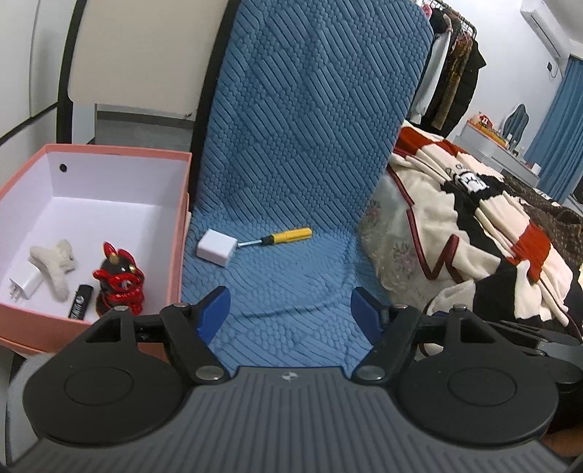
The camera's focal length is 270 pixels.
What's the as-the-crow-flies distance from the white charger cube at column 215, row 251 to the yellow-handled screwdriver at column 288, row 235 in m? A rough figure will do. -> 0.16
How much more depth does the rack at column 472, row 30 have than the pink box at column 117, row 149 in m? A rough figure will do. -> 0.79
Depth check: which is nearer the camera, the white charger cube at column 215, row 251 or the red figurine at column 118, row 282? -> red figurine
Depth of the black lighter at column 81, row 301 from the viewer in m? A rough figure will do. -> 0.27
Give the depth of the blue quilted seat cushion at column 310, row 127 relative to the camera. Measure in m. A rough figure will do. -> 0.46
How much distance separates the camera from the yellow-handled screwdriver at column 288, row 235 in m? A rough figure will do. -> 0.52
